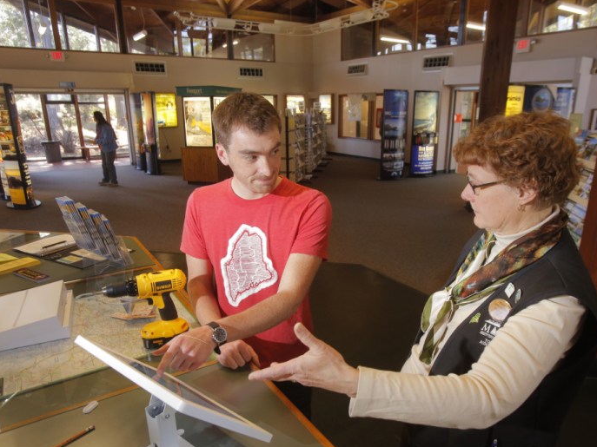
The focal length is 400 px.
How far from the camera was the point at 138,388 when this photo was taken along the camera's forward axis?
128 cm

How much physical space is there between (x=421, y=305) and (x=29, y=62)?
11944 mm

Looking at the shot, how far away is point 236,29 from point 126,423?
32.3 ft

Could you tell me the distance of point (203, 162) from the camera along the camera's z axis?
9.52m

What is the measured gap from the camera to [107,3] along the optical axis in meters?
11.5

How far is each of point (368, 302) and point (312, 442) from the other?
2859 mm

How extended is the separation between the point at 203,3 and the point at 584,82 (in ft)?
35.5

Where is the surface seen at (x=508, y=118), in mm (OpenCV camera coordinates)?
(573, -286, 1084)

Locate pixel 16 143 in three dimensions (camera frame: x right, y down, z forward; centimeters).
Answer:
(-487, -138, 683)

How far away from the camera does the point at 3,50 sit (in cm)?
1024

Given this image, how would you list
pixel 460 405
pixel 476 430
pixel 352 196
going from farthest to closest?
pixel 352 196, pixel 476 430, pixel 460 405

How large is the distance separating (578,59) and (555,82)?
0.75 meters

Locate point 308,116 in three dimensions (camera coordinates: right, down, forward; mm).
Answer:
(250, -2810, 10426)

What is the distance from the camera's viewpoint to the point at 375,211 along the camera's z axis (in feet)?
23.6

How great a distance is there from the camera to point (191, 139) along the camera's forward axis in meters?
9.68

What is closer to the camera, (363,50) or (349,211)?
(349,211)

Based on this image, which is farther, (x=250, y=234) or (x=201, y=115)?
(x=201, y=115)

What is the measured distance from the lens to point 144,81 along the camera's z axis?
1231 cm

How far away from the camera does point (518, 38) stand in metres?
8.66

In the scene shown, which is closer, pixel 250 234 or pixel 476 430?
pixel 476 430

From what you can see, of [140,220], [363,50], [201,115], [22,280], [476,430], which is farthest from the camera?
[363,50]

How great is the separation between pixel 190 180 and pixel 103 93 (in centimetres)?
502

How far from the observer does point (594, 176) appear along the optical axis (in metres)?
2.68
